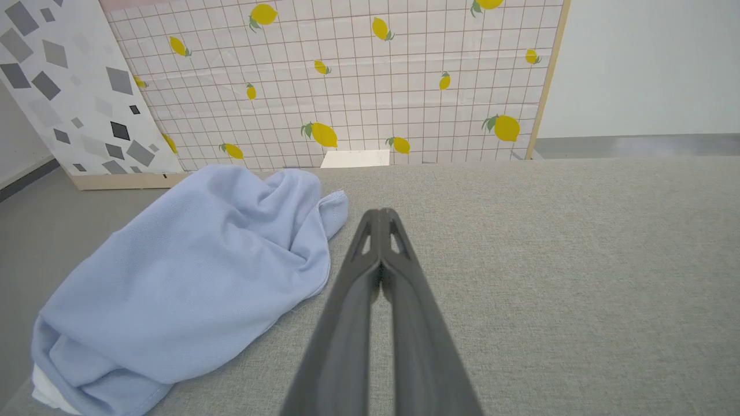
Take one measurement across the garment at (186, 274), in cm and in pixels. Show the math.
True size ≈ 12.8 cm
Edge pixels: (140, 214), (243, 348)
Size in pixels = √((243 − 140)² + (348 − 214)²) = 169 px
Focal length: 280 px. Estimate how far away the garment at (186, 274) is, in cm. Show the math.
Depth = focal length × true size ÷ size in pixels = 280 × 12.8 ÷ 169 = 21.2 cm
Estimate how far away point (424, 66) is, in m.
0.81
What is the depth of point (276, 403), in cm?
19.0
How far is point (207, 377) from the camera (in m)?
0.21
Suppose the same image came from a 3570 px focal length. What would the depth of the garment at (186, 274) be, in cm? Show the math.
Depth = focal length × true size ÷ size in pixels = 3570 × 12.8 ÷ 169 = 270.4 cm
